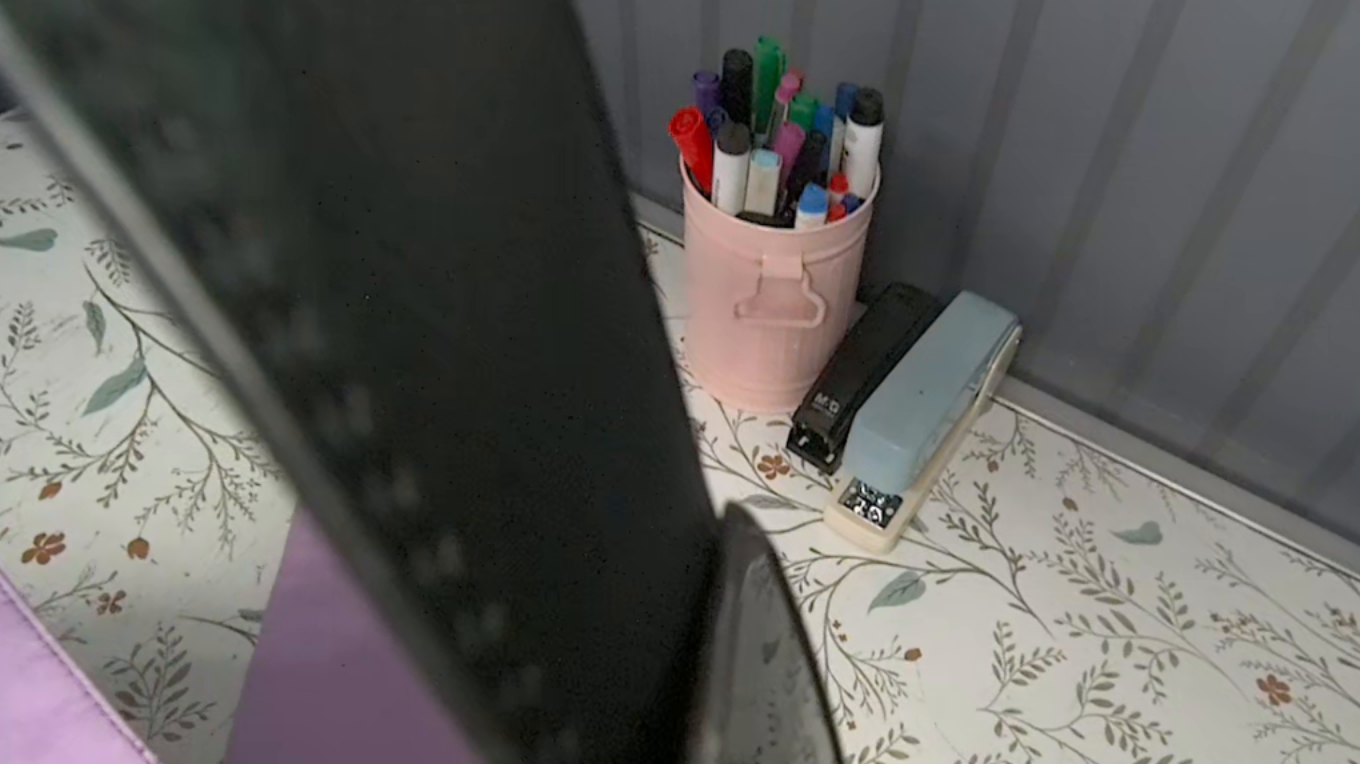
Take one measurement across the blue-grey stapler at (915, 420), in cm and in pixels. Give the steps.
True span: about 14.0 cm
Edges: (842, 534), (991, 303)
Span in pixels = sqrt((991 - 842)^2 + (534 - 303)^2) = 275 px
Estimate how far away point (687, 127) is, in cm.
38.8
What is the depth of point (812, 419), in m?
0.445
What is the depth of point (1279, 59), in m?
0.367
